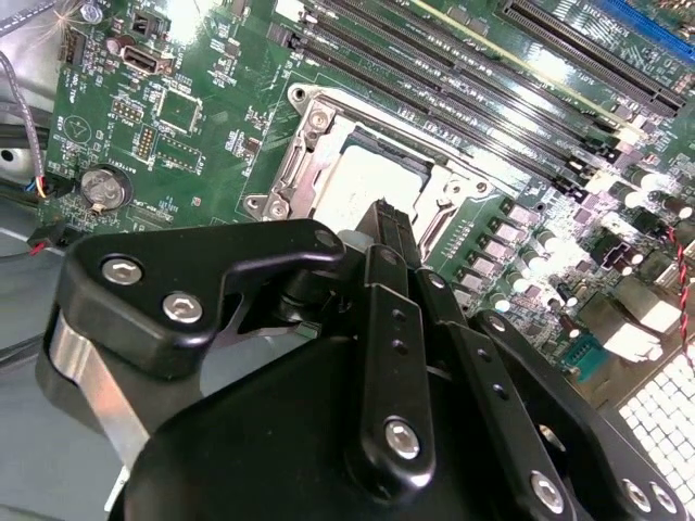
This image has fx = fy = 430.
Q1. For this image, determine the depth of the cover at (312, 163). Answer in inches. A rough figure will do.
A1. Maybe 8 inches.

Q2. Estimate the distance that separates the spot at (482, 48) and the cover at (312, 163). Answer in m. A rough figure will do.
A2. I get 0.09 meters.

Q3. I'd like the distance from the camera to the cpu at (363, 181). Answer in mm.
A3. 195 millimeters or so.

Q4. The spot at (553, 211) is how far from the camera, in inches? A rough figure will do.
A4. It's roughly 8 inches from the lens.

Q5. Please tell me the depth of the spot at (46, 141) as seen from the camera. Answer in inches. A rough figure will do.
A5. That's 8 inches.

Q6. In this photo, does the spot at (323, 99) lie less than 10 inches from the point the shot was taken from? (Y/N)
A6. Y

